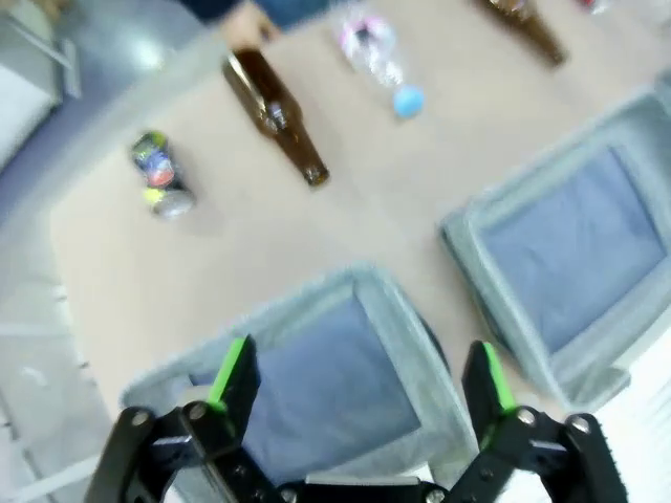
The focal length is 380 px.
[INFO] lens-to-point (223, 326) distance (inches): 16.0
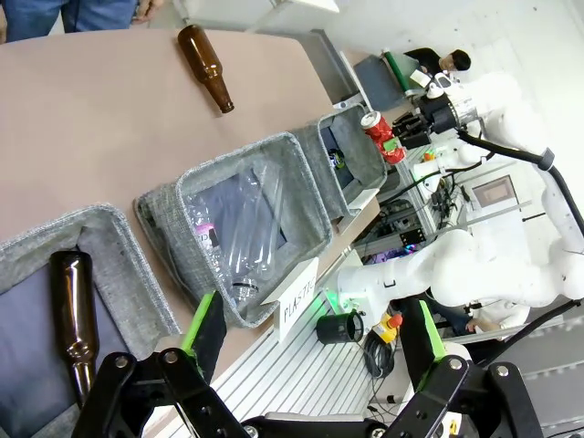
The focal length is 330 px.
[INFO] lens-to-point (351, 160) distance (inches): 33.7
